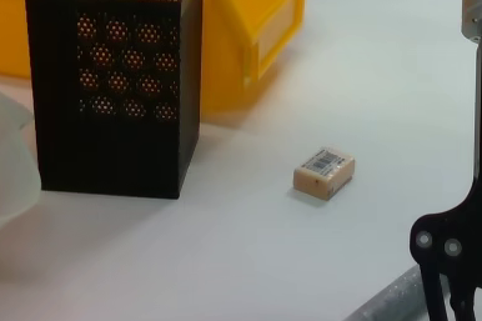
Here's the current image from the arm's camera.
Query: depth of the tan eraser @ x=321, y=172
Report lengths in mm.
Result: 410 millimetres
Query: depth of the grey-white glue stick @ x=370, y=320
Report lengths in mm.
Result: 311 millimetres
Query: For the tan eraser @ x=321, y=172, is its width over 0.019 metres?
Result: yes
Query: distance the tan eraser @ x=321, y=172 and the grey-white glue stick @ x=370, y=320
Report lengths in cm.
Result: 11.2 centimetres
